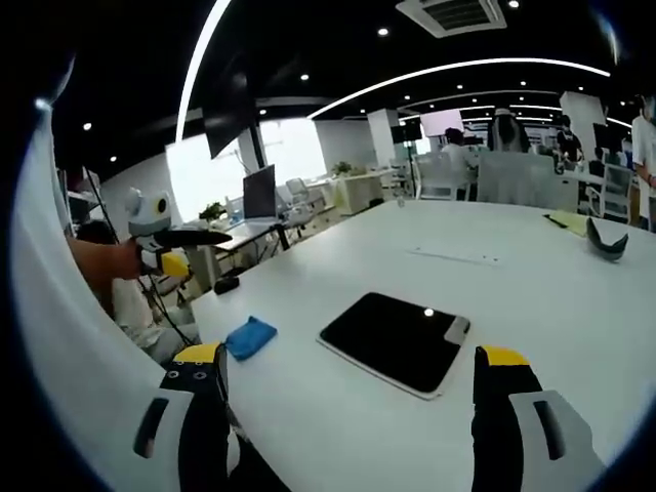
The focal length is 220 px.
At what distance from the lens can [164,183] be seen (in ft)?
9.76

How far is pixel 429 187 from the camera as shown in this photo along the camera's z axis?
211.0 centimetres

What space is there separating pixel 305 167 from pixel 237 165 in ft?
5.72

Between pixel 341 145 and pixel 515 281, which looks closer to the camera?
pixel 515 281

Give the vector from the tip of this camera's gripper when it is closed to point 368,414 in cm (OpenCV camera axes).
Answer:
(2.1, 15.1, 8.4)

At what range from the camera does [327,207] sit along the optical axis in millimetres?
4543

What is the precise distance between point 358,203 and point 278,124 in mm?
2811

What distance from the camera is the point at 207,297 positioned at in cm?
60.7

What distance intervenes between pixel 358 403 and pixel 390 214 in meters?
0.88

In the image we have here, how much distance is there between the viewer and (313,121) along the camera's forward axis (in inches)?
196.22

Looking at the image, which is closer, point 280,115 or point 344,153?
point 280,115

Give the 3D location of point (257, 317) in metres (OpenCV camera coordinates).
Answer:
(-0.197, 0.157, 0.461)

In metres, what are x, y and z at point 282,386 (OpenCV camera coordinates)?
(-0.092, 0.211, 0.275)

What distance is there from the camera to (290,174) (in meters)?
4.80

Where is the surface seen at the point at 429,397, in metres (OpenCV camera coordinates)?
(0.110, 0.184, 0.208)

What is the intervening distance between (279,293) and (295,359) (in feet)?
0.81

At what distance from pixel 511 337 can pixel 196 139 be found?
5.00 metres

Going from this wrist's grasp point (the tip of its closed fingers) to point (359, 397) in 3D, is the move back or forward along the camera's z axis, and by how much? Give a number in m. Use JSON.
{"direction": "forward", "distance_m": 0.113}

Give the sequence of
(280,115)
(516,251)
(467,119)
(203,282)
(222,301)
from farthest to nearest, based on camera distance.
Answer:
1. (467,119)
2. (280,115)
3. (203,282)
4. (222,301)
5. (516,251)

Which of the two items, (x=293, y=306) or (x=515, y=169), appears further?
(x=515, y=169)

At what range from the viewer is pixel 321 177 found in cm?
497.4

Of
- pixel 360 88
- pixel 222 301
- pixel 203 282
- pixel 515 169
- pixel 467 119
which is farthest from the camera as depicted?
pixel 467 119

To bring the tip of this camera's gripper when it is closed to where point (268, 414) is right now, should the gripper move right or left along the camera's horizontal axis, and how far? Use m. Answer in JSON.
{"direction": "left", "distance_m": 0.116}

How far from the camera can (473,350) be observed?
25.5cm

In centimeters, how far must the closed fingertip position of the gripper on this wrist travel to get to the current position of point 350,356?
21.2

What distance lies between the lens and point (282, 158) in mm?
4616

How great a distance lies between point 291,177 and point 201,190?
213.1 cm
